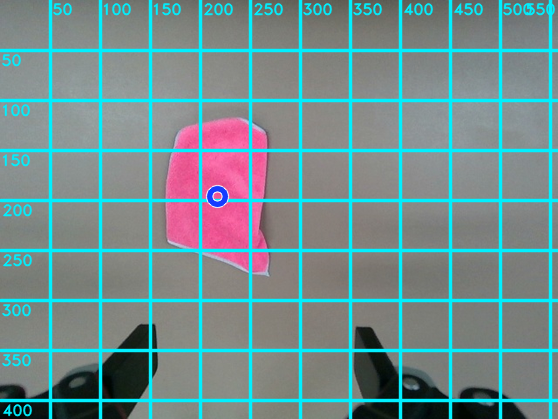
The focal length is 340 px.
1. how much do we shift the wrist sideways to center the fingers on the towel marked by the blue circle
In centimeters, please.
9.1 cm left
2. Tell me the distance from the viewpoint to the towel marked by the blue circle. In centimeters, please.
56.2 cm
